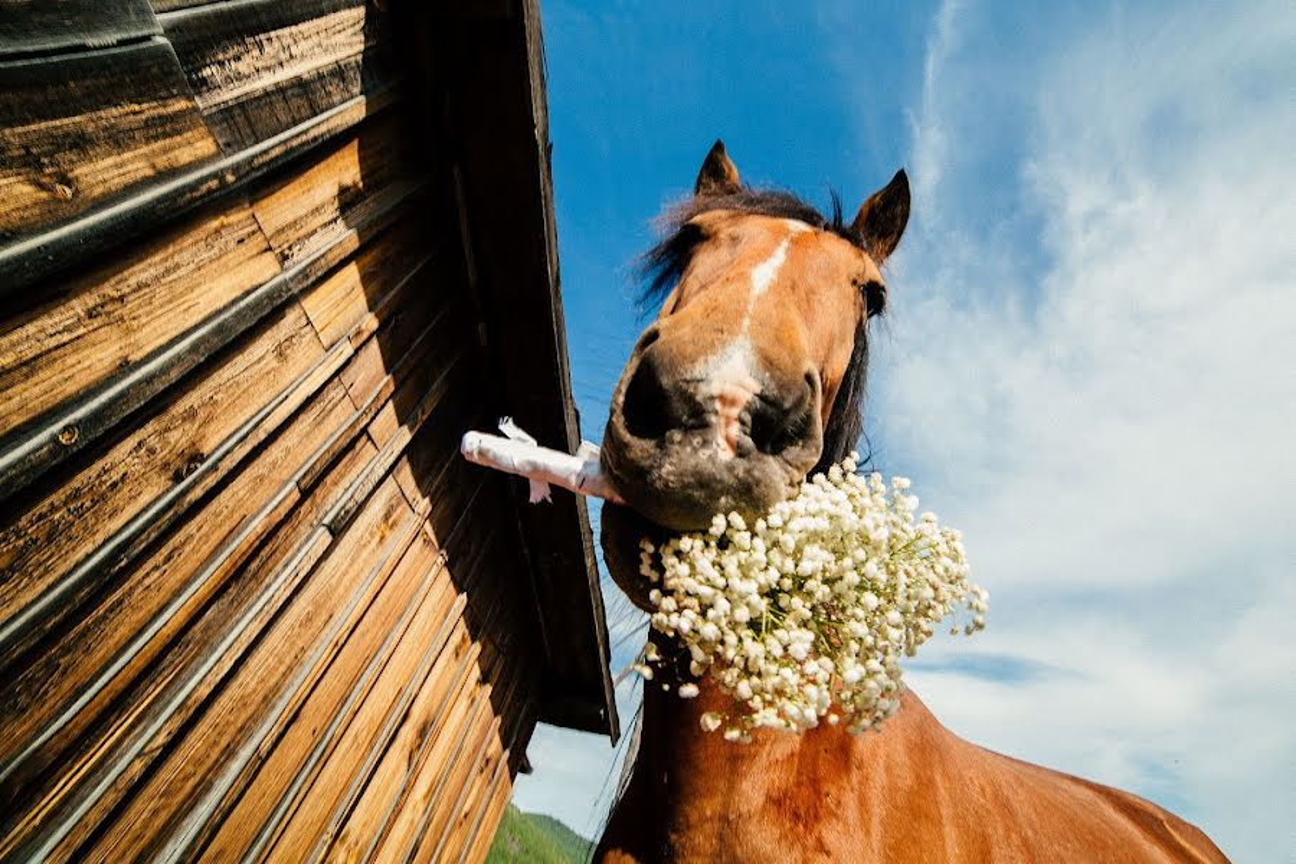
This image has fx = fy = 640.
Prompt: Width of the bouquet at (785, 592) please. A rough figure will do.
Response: 0.23 metres.

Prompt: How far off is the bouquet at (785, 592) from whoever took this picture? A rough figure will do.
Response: 0.47 metres.

